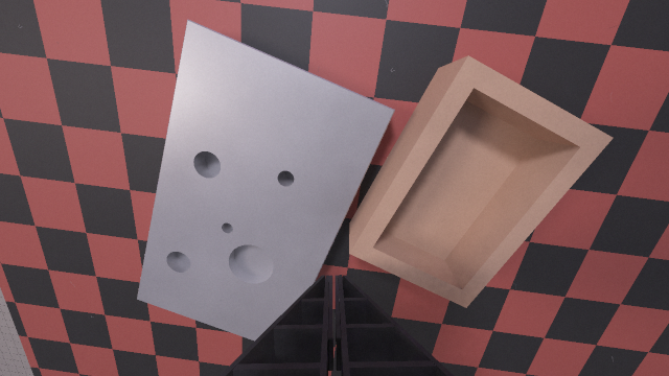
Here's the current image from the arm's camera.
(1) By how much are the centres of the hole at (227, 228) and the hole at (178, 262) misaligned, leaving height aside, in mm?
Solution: About 38 mm.
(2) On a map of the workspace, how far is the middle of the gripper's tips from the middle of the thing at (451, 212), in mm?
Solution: About 64 mm.
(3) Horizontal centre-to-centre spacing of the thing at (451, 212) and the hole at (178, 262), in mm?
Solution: About 149 mm.
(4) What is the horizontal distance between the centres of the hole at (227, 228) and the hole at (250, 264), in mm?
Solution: About 24 mm.
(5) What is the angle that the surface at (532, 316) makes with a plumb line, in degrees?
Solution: About 90°.
